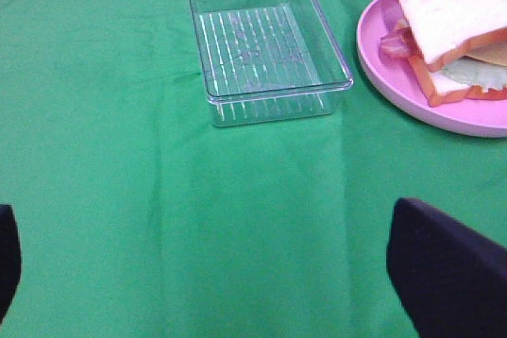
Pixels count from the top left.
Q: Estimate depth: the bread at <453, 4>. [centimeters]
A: about 45.3 centimeters
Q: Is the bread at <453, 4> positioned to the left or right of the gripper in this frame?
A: right
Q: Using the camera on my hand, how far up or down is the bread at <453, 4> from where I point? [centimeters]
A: up: 0.8 centimeters
